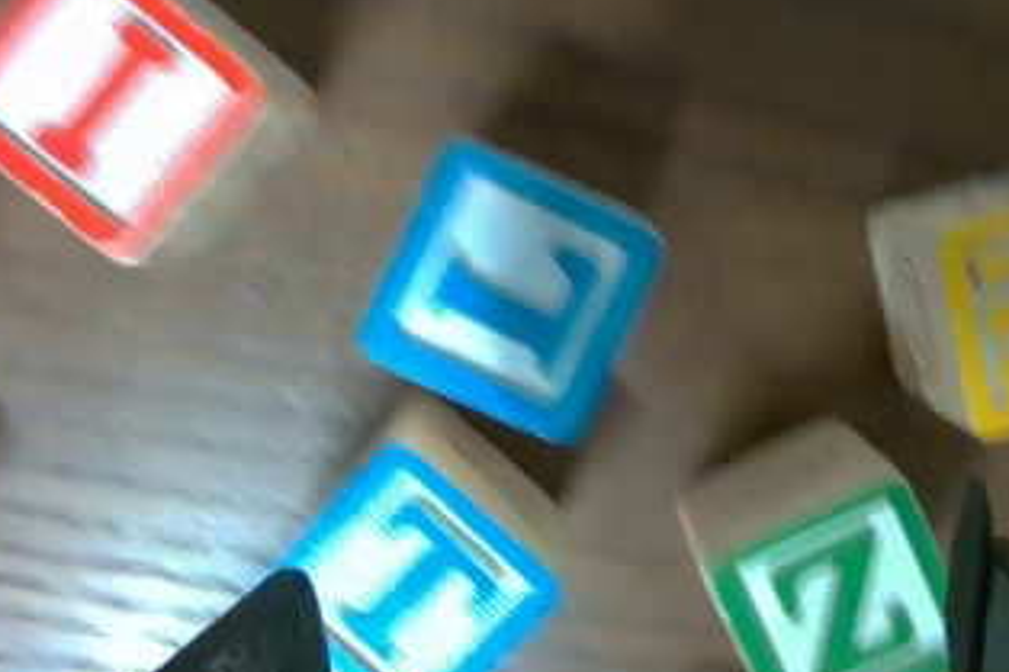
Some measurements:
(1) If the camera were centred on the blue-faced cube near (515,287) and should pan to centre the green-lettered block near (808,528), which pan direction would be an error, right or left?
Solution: left
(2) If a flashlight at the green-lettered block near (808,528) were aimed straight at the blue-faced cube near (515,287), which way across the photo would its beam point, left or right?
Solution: left
